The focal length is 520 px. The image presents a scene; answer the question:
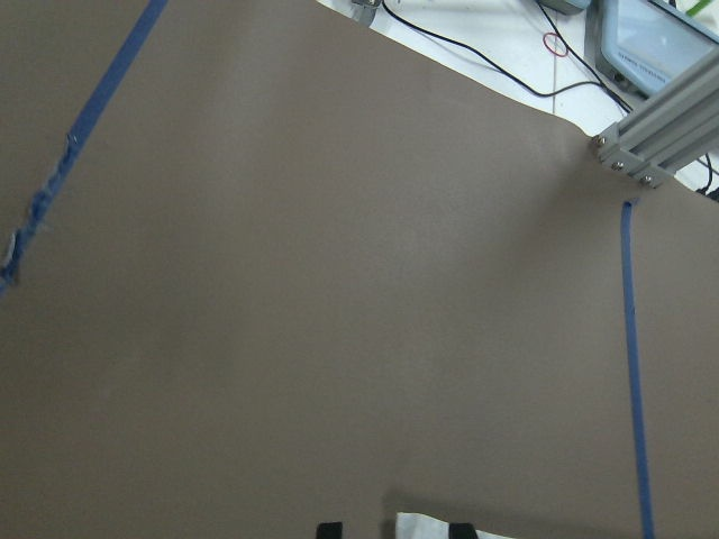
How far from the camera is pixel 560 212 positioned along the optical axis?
40.8 cm

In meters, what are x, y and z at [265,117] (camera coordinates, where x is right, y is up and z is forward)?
(-0.065, 0.108, 0.362)

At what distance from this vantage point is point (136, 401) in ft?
0.875

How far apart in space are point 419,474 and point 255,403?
0.100m

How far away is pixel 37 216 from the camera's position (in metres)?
0.289

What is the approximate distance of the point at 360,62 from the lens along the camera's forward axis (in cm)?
41.0

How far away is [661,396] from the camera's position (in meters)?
0.363

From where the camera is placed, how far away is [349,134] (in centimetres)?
37.8

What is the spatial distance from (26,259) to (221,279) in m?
0.102

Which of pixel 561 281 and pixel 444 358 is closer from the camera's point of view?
pixel 444 358

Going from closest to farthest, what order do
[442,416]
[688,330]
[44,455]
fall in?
[44,455], [442,416], [688,330]

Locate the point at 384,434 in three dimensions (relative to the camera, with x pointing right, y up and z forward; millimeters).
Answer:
(14, -92, 297)

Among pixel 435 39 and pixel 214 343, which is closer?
pixel 214 343

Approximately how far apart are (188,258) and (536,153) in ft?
0.943

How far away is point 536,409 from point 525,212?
14.9 centimetres

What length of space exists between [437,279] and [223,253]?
0.140 metres

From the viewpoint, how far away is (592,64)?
2.247ft

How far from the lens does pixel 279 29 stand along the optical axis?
399 mm

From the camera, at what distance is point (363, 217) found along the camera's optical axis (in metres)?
0.353

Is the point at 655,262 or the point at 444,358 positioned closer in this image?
the point at 444,358

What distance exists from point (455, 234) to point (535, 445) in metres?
0.147

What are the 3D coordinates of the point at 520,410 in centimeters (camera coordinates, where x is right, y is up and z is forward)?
(10.0, -8.6, 32.6)

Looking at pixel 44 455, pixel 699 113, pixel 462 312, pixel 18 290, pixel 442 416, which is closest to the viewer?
pixel 44 455
